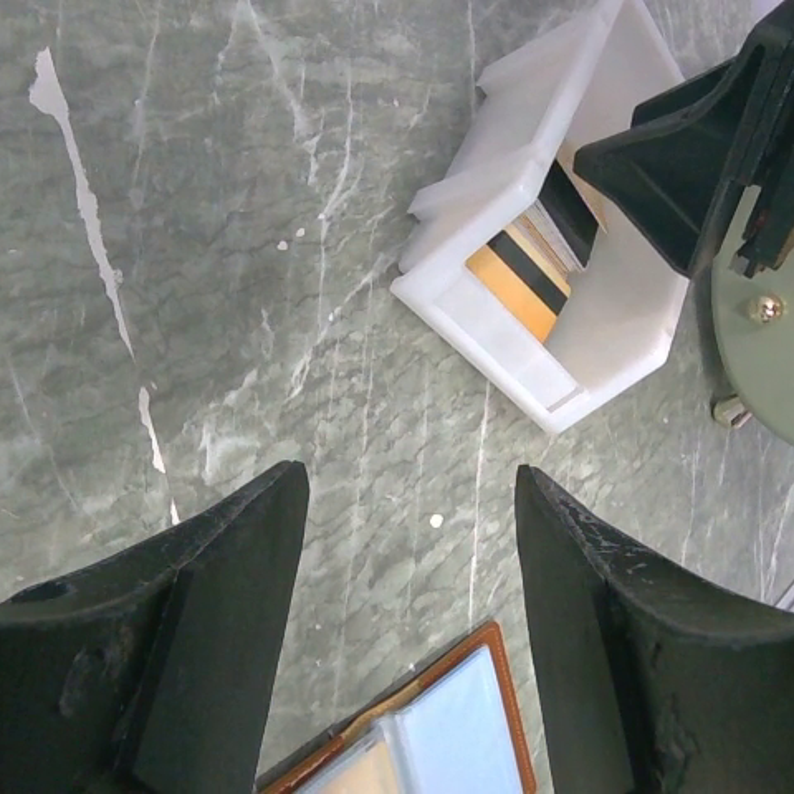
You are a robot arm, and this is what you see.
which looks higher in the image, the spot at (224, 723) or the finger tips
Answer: the finger tips
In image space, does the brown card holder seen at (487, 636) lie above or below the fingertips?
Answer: below
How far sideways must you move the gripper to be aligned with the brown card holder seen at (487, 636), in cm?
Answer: right 2.5 cm
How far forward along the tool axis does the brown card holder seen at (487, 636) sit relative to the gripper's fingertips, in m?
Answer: 0.039 m
